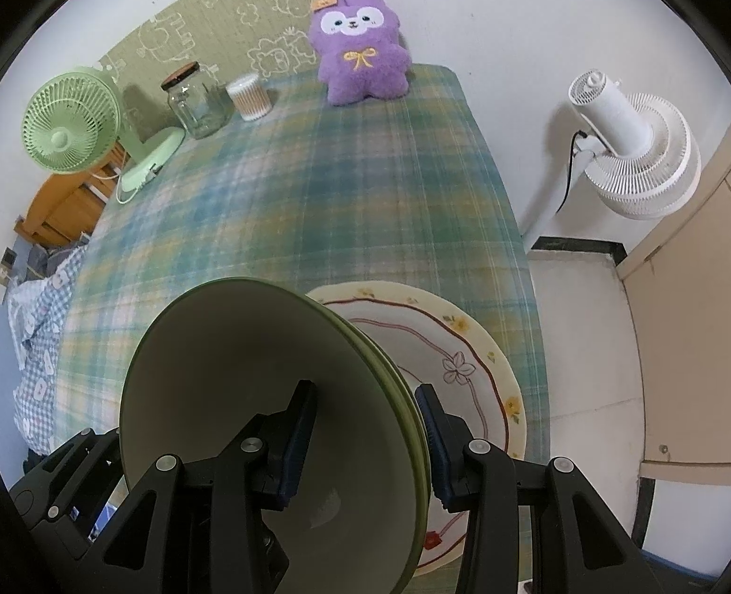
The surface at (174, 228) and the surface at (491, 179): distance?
Approx. 39.3 centimetres.
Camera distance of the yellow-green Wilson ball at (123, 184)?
Not in frame.
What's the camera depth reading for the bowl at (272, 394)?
Approx. 12.1 centimetres.
